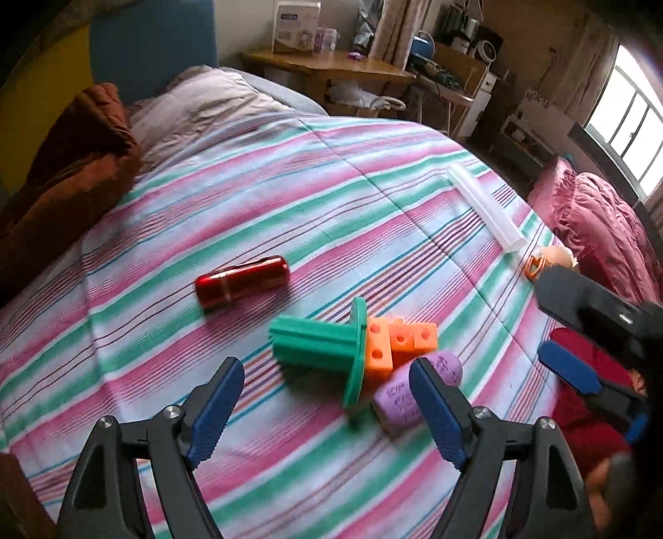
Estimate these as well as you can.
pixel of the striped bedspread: x=290, y=174
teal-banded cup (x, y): can't see any teal-banded cup
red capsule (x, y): x=243, y=282
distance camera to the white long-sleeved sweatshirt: not in this picture
